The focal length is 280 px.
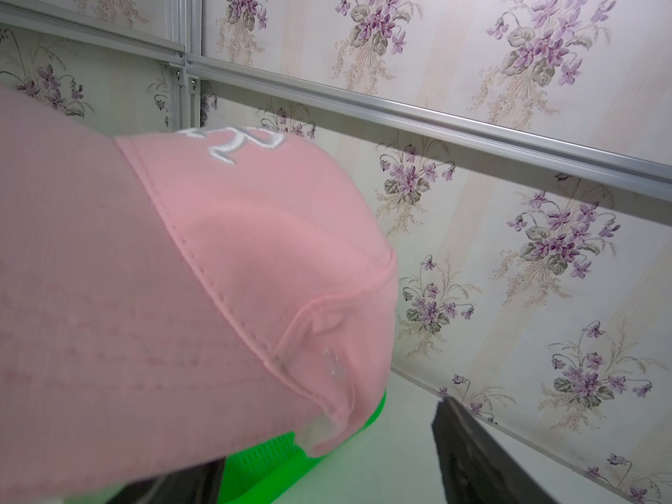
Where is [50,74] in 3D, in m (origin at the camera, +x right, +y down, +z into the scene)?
(-0.385, -0.223, 0.365)

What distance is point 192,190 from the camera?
0.093 m

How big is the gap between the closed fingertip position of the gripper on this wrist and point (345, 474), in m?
0.325

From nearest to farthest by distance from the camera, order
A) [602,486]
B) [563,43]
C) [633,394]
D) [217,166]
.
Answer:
1. [217,166]
2. [563,43]
3. [633,394]
4. [602,486]

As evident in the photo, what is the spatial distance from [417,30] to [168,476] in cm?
48.5

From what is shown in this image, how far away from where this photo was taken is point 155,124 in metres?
0.509

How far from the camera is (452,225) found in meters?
0.444

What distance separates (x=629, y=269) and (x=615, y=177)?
135 millimetres

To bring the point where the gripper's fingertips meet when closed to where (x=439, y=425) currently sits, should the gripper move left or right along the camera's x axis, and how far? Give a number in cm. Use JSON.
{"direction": "right", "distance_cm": 3.6}

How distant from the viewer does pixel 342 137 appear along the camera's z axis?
0.472 metres

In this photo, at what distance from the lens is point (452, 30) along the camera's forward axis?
0.373m

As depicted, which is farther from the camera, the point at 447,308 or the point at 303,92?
the point at 447,308

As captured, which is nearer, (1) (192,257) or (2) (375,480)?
(1) (192,257)

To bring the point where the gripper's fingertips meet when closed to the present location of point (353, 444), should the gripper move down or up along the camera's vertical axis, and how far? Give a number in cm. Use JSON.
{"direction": "down", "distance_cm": 19.1}

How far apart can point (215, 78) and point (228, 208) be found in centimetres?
49.0

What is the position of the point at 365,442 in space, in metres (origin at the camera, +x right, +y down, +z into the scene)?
(0.040, 0.242, 0.390)

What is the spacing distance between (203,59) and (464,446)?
0.590 m

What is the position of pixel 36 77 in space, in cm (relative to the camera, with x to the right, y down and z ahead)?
(-39.3, -21.3, 35.4)

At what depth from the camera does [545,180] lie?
384 mm

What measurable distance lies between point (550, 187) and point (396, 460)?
0.394 m

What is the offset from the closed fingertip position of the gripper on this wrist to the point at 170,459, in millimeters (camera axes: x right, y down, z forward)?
(-30, -12, -41)

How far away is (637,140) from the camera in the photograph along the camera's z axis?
0.337 meters

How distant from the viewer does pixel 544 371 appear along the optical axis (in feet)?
1.467

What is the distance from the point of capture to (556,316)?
421 millimetres

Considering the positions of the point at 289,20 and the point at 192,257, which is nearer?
the point at 192,257

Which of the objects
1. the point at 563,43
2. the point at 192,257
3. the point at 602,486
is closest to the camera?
the point at 192,257

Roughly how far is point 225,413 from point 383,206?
436 millimetres
